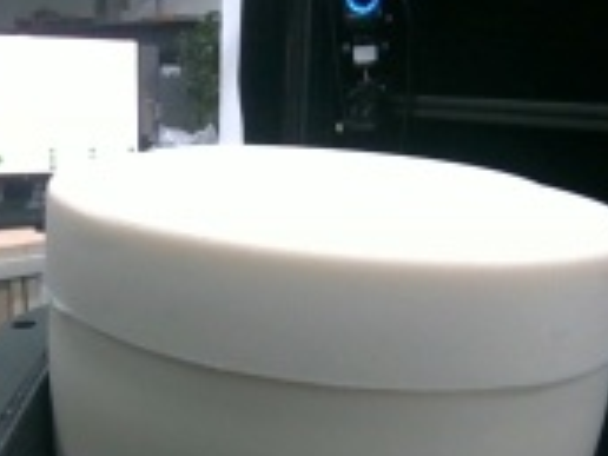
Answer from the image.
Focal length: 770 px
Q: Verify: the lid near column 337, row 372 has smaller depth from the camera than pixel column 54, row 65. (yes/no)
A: yes
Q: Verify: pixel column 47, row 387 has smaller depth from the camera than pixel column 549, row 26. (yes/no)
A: yes
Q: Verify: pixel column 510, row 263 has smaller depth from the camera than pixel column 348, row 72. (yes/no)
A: yes
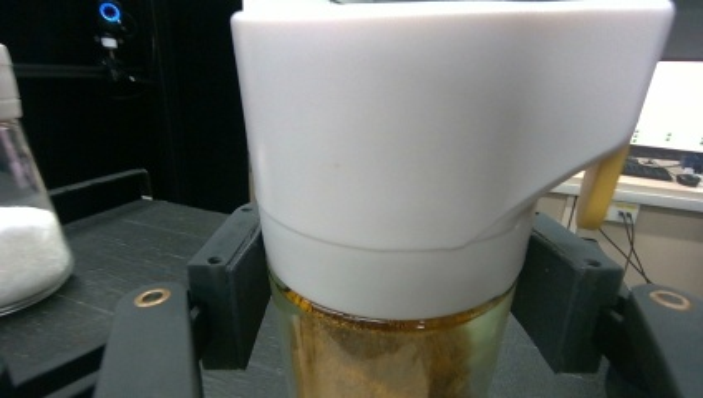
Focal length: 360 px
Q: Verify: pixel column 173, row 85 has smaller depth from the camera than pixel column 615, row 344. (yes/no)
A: no
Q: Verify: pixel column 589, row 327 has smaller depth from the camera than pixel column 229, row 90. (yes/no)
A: yes
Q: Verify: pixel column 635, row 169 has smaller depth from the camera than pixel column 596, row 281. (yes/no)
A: no
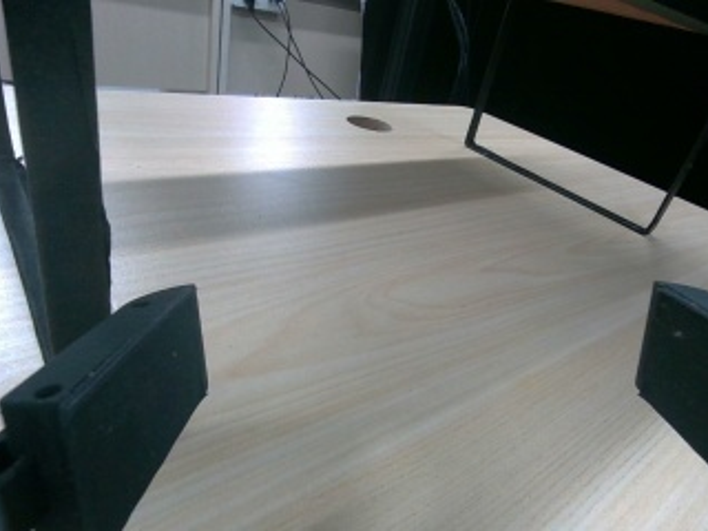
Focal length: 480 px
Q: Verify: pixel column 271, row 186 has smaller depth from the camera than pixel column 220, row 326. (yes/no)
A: no
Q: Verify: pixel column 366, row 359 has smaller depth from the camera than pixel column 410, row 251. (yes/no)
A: yes
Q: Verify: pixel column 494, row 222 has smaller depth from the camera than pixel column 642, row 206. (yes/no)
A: yes
